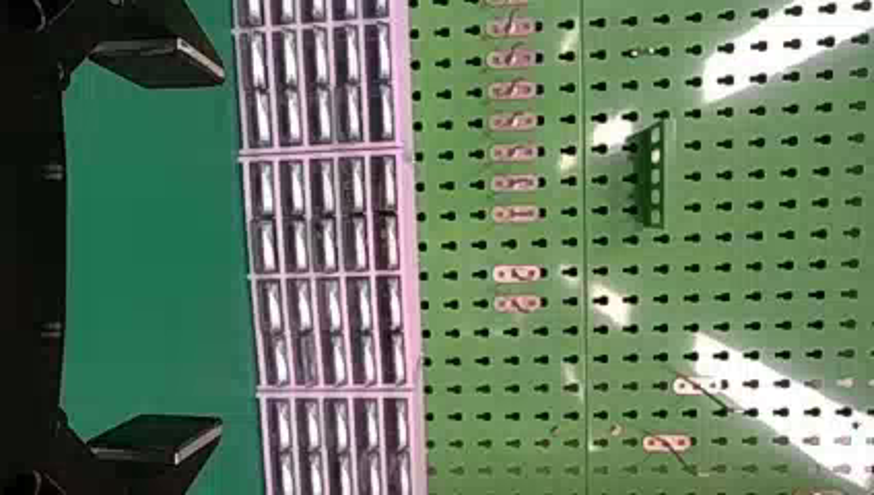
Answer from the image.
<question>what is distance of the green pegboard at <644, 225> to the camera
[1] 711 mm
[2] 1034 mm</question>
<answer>1</answer>
